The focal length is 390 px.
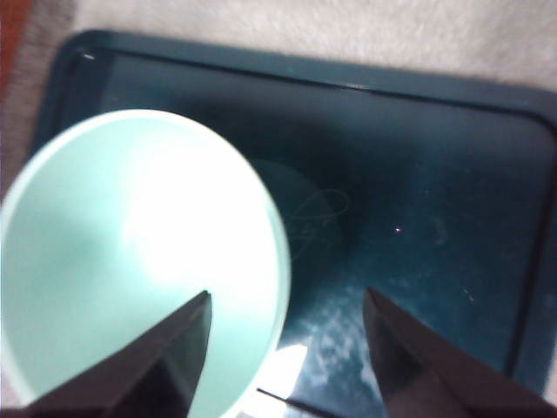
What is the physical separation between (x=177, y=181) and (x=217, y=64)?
0.202ft

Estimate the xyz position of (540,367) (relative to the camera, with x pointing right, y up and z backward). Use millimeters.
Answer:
(96, -60, -149)

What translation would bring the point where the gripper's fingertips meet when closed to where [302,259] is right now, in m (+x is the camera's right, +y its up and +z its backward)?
(0.007, 0.006, -0.055)

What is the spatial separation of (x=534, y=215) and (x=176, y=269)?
0.517ft

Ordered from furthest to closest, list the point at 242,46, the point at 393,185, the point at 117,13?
1. the point at 117,13
2. the point at 242,46
3. the point at 393,185

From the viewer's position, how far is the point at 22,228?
161mm

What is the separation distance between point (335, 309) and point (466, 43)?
0.127m

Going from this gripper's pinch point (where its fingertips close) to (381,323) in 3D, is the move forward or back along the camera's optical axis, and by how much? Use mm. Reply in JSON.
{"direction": "back", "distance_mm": 23}

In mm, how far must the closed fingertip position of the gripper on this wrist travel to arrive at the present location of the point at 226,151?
63

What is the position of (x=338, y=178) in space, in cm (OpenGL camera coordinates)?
(2.4, 1.3, -17.6)

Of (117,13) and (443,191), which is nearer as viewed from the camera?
(443,191)

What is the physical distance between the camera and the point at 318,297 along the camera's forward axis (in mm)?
175

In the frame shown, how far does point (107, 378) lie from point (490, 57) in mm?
177

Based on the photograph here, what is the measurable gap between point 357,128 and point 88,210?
0.416ft

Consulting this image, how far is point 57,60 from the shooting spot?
0.218m

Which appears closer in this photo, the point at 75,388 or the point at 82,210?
the point at 75,388

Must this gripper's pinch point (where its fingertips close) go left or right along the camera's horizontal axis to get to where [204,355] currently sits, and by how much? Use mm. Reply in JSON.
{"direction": "left", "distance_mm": 25}

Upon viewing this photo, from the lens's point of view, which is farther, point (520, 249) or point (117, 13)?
point (117, 13)

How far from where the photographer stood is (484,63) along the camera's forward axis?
0.542 feet

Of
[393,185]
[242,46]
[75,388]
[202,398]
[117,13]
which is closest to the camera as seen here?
[75,388]

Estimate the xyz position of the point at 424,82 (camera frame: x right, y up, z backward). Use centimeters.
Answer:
(5.8, 5.3, -16.5)

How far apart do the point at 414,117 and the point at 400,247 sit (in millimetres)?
56

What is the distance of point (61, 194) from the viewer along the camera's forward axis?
168 mm

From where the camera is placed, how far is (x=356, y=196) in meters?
0.174

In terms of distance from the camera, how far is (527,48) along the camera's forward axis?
16.1 centimetres

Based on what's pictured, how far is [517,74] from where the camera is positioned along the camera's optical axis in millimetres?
161

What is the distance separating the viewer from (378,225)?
0.170 metres
